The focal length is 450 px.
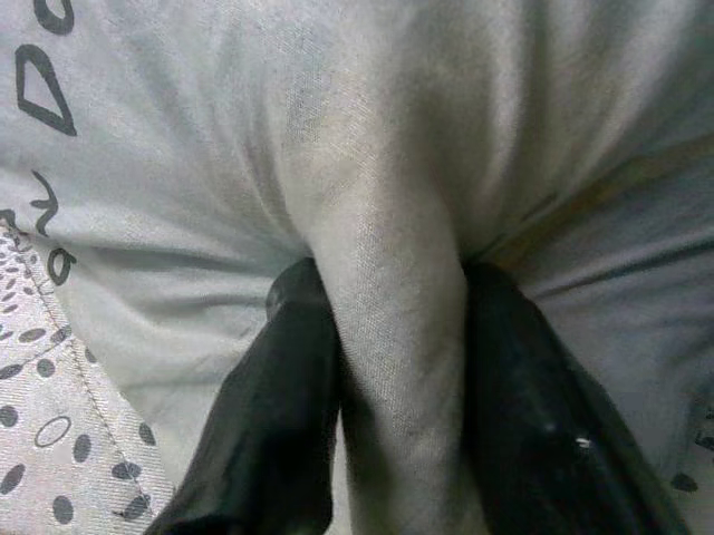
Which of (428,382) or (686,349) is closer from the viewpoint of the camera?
(428,382)

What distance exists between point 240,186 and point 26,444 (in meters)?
0.135

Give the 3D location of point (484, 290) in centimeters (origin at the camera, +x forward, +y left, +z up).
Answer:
(7.3, -2.0, -0.4)

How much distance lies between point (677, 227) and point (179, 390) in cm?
13.3

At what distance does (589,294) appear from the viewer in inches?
3.84

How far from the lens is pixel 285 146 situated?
0.227 ft

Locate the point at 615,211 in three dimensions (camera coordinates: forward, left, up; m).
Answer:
(0.088, -0.050, 0.010)

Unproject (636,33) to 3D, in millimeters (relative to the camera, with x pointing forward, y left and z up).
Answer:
(64, -39, 33)

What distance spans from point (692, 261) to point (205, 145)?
9.9cm

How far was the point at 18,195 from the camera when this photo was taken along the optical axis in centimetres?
12.3

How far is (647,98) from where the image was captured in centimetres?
6.9

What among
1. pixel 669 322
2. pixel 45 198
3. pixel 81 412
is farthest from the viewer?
pixel 81 412

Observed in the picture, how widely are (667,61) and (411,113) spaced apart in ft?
0.128

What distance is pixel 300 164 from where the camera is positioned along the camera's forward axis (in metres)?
0.069

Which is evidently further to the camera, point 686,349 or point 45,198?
point 45,198

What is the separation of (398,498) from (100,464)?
0.401 ft

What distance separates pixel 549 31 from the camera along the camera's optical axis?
0.063 m

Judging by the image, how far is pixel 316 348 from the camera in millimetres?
63

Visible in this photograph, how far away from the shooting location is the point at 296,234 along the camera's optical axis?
8.2 cm

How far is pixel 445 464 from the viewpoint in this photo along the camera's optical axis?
0.217 ft

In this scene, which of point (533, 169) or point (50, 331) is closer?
point (533, 169)

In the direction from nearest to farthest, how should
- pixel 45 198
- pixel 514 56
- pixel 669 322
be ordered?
pixel 514 56 → pixel 669 322 → pixel 45 198

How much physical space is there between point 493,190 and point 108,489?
0.148 meters
